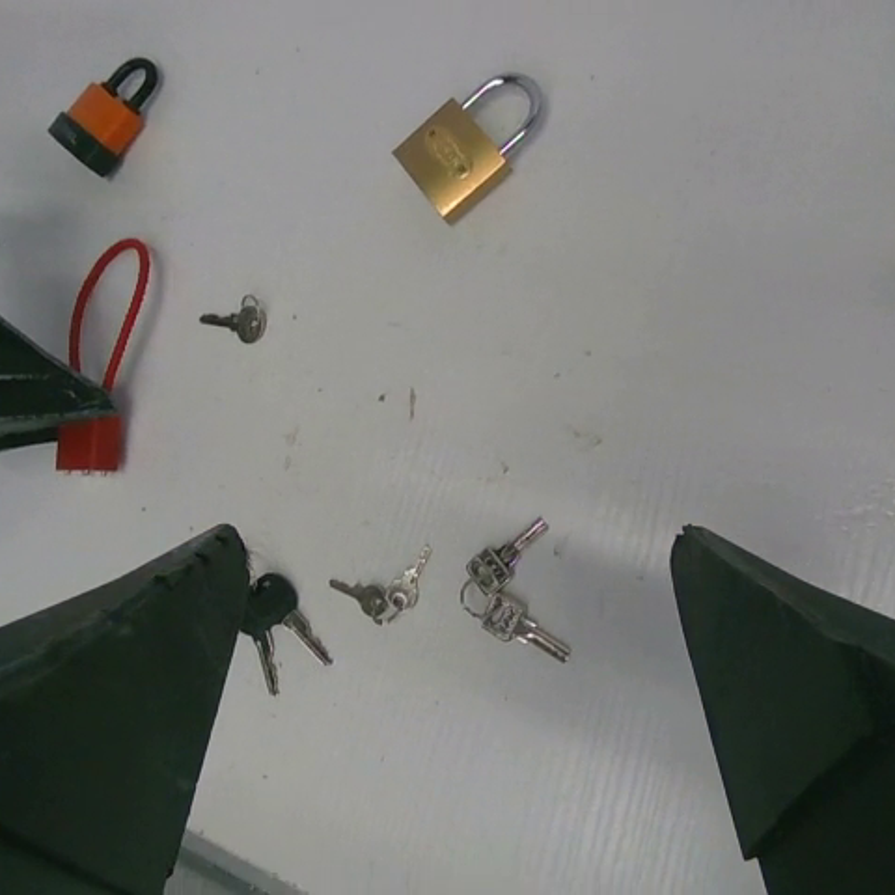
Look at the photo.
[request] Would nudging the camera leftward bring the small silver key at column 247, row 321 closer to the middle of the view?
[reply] yes
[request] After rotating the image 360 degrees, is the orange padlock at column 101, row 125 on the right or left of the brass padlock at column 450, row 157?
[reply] left
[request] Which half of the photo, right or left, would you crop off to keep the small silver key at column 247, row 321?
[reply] right
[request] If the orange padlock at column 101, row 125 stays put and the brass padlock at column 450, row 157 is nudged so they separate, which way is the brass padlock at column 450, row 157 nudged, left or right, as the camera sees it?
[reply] right
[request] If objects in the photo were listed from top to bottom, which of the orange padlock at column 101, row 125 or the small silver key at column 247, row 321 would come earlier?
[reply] the orange padlock
